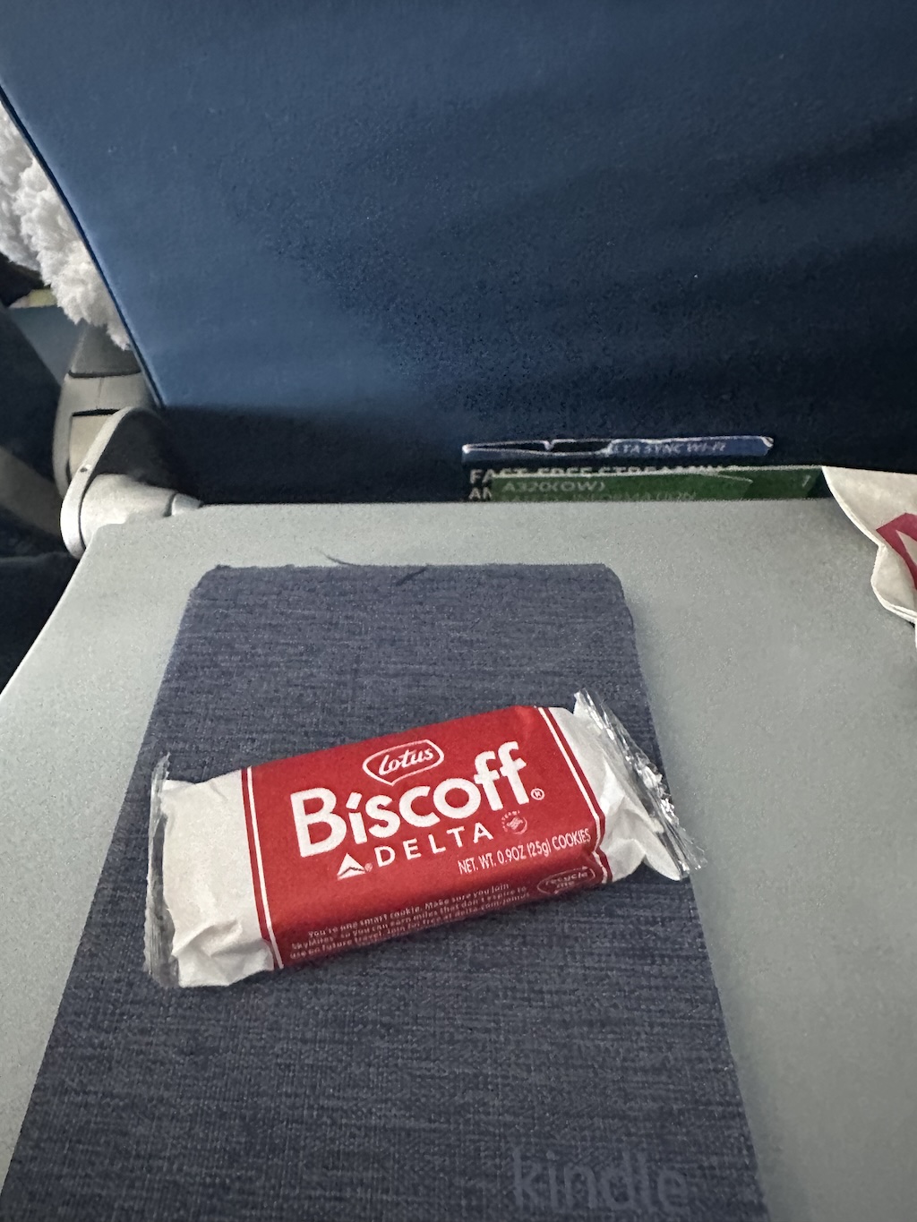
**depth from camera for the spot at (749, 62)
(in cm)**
23.9

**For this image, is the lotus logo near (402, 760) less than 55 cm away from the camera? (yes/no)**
yes

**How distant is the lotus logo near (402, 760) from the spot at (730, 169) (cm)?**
16.4

